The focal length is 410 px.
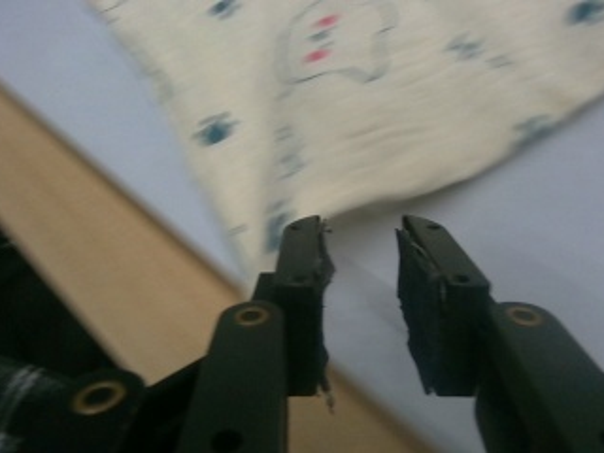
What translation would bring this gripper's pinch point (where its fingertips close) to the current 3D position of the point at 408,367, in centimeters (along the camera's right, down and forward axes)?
(2.1, 4.0, 2.7)

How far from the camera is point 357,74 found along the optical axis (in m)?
0.173

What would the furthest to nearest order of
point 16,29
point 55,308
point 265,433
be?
point 16,29, point 55,308, point 265,433

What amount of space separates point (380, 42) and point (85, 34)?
0.551 feet

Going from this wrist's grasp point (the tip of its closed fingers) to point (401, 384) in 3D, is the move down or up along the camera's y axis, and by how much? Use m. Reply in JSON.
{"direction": "down", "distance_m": 0.045}

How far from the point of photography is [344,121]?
0.538 feet

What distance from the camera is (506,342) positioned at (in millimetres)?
62

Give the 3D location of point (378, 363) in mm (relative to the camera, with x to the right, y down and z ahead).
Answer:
(27, 48, 141)

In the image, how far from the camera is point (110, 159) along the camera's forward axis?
0.196m

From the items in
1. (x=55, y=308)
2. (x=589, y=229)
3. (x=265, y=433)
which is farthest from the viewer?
(x=55, y=308)

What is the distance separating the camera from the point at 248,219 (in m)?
0.164

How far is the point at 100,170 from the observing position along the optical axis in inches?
7.90

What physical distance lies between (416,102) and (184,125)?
10.3 centimetres

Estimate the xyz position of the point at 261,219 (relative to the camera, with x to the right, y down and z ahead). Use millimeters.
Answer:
(-16, -3, 161)

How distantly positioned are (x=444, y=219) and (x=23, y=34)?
26.1 centimetres

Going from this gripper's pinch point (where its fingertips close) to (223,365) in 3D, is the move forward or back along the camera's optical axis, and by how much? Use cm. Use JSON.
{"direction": "back", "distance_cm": 5.1}

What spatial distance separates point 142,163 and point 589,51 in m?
0.191

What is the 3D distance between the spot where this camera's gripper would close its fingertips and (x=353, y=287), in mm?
43

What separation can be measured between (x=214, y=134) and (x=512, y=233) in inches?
5.03

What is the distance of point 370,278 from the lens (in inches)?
6.00

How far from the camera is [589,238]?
0.133m

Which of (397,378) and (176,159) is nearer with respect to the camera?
(397,378)

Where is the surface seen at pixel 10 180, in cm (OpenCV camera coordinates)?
(-14.7, -2.3, 21.4)

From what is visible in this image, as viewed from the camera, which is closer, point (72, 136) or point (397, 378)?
point (397, 378)

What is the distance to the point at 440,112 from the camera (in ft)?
0.516

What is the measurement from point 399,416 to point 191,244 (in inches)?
4.11
